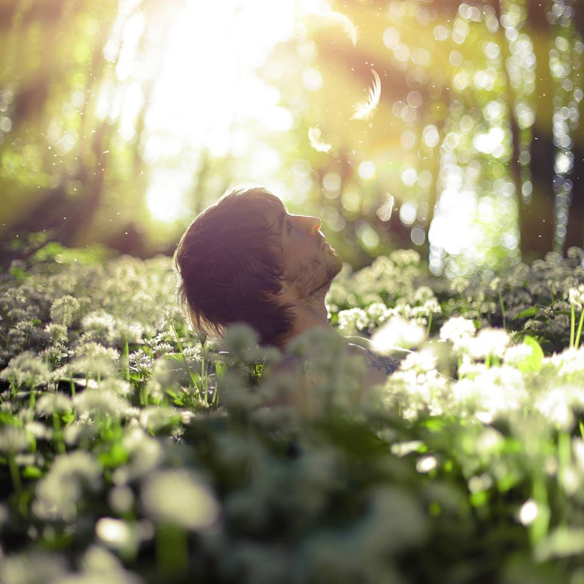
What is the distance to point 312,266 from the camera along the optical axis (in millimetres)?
4141

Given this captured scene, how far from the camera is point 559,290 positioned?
4.98m

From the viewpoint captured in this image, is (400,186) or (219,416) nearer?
(219,416)

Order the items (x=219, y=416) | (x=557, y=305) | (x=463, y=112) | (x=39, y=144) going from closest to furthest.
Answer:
(x=219, y=416) < (x=557, y=305) < (x=39, y=144) < (x=463, y=112)

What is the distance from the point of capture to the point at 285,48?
74.8ft

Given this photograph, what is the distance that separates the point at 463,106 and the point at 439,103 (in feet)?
19.0

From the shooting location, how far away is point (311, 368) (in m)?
1.81

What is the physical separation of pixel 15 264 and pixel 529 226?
9.43 metres

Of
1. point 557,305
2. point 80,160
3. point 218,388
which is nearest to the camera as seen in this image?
point 218,388

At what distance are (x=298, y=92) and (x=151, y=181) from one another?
1351 centimetres

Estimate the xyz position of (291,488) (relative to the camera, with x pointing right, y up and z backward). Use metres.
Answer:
(0.00, -0.41, -1.11)

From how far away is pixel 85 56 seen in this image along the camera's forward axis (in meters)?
22.6

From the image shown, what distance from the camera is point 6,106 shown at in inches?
733

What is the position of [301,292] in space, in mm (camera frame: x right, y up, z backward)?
(74, -7, -4168)

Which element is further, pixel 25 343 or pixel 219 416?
pixel 25 343

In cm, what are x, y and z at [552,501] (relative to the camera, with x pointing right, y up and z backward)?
(59, -48, -120)

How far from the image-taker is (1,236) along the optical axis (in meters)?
12.2

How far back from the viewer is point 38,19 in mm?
16188

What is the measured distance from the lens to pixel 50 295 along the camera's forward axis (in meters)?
5.50

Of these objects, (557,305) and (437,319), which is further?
(437,319)

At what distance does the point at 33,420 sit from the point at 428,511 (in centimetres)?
182

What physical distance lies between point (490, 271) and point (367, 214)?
22673 millimetres

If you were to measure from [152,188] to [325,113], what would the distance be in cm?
2161
